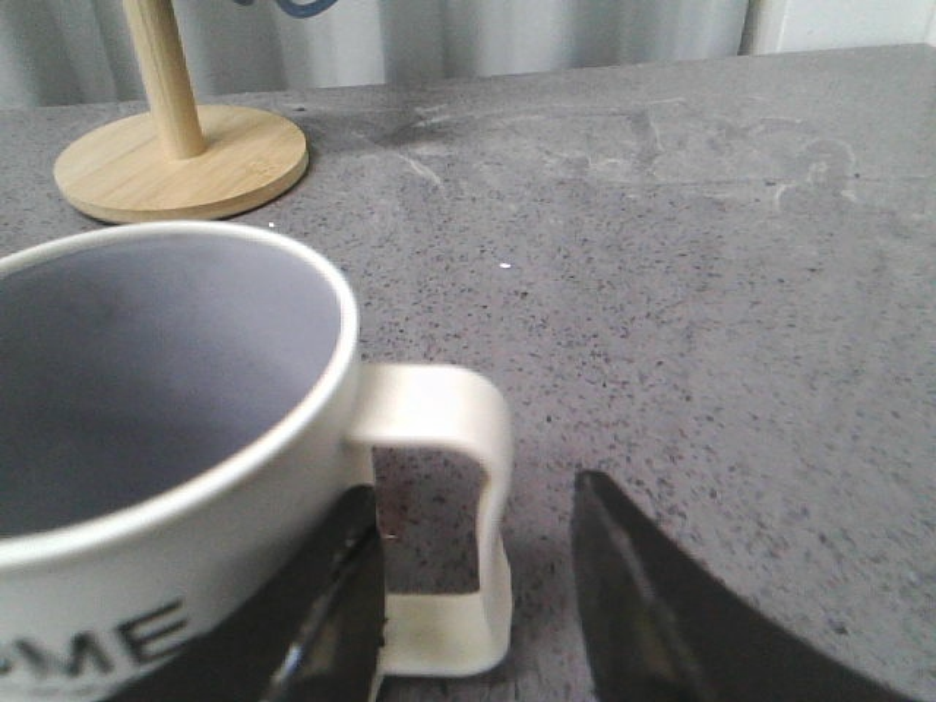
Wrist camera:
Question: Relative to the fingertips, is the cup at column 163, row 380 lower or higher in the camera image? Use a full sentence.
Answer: In the camera image, the cup at column 163, row 380 appears higher than the fingertips.

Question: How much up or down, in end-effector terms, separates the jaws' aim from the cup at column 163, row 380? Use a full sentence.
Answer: The vertical component of the cup at column 163, row 380's offset from the gripper axis, in the wrist image, is 0.6 cm up.

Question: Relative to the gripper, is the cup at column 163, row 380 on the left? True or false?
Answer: true

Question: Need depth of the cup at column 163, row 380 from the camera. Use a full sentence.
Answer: The camera is separated from the cup at column 163, row 380 by 15.6 cm.

